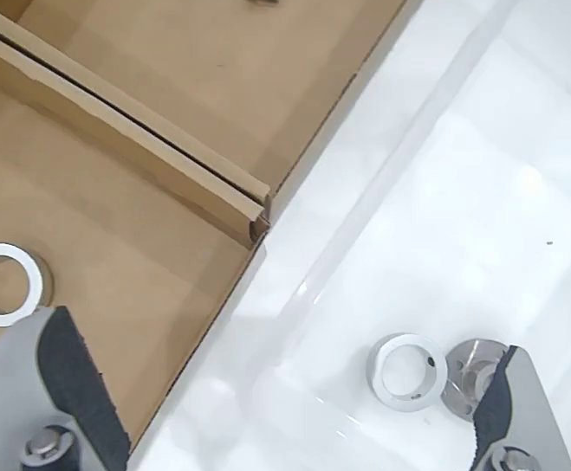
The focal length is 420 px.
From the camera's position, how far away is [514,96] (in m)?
0.298

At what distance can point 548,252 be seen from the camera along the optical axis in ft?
0.924

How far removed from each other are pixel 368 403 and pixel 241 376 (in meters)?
0.086

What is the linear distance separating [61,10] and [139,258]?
0.543ft

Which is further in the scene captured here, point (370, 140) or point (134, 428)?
point (370, 140)

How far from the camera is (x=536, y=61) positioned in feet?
0.997

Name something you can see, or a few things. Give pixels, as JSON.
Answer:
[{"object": "sorted ring", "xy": [2, 285]}, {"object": "clear tub", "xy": [570, 166]}]

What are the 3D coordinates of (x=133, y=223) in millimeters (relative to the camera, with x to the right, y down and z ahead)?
(-95, -7, 266)

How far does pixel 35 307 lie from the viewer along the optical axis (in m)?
0.240

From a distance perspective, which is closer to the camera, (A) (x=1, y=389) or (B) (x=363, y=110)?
(A) (x=1, y=389)

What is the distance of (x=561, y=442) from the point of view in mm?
87

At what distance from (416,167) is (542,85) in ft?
0.355

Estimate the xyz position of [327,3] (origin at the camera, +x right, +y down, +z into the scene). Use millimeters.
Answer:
(27, -147, 297)

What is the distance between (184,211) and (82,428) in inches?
7.86

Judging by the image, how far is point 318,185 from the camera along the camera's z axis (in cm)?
28.0

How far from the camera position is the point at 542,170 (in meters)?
0.291

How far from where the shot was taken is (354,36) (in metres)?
0.294

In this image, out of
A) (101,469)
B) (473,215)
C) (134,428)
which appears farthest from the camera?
(473,215)
